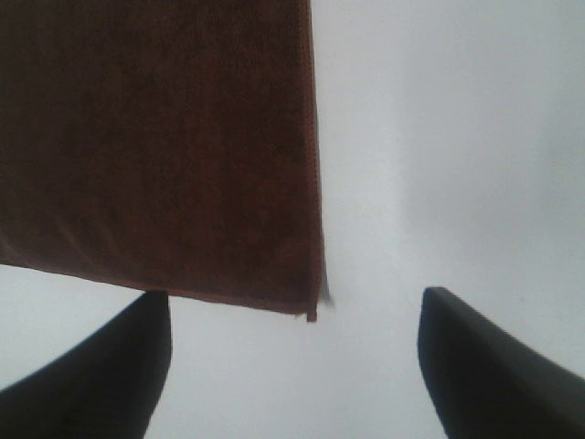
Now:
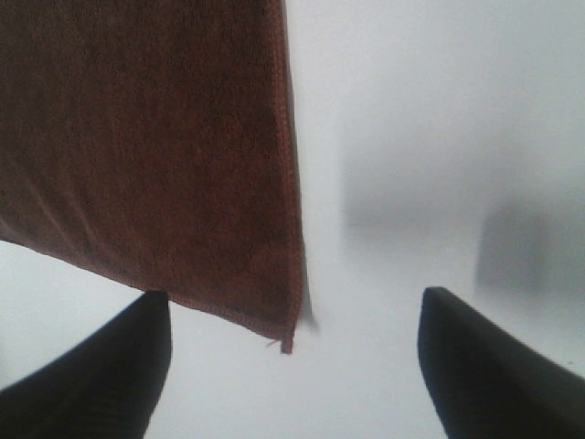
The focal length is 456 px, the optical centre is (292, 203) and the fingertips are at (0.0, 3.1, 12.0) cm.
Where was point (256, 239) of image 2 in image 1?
[282, 234]
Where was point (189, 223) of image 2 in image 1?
[219, 228]
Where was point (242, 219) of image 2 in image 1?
[270, 220]
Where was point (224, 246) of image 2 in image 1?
[251, 244]
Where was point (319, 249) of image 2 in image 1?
[336, 238]
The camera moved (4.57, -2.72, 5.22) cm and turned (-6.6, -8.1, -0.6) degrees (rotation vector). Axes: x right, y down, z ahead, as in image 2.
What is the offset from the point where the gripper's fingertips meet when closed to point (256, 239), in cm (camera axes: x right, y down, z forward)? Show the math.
Match in image 1: (282, 234)
Lens distortion: small
Corrected for the turn = (282, 234) rotated by (6.6, 8.1, 0.6) degrees = (347, 182)
Disparity in x = 347 - 256 = 91 px
Pixels from centre = 347 - 292 = 55 px
Depth = (focal length × move right - pixels from centre × move ahead) / disparity = (456 × 4.57 - 55 × 5.22) / 91 = (2083.92 - 287.1) / 91 = 1796.82 / 91 = 19.7 cm
Right of the camera = (x - centre x) × depth / focal length = (256 - 292) × 19.7 / 456 = -1.6 cm
Down from the camera = (y - centre y) × depth / focal length = (239 - 203) × 19.7 / 456 = 1.6 cm
Offset = (right, down, depth) - fingertips = (-1.6, 1.6, 19.7) - (0.0, 3.1, 12.0) = (-1.6, -1.5, 7.7) cm
Between the fingers? no
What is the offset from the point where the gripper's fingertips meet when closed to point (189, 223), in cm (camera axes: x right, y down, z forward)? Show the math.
Match in image 1: (219, 228)
Lens distortion: small
Corrected for the turn = (219, 228) rotated by (6.6, 8.1, 0.6) degrees = (284, 175)
Disparity in x = 284 - 189 = 95 px
Pixels from centre = 284 - 292 = -8 px
Depth = (focal length × move right - pixels from centre × move ahead) / disparity = (456 × 4.57 - (-8) × 5.22) / 95 = (2083.92 - (-41.76)) / 95 = 2125.68 / 95 = 22.4 cm
Right of the camera = (x - centre x) × depth / focal length = (189 - 292) × 22.4 / 456 = -5.1 cm
Down from the camera = (y - centre y) × depth / focal length = (223 - 203) × 22.4 / 456 = 1.0 cm
Offset = (right, down, depth) - fingertips = (-5.1, 1.0, 22.4) - (0.0, 3.1, 12.0) = (-5.1, -2.1, 10.4) cm
Between the fingers? no
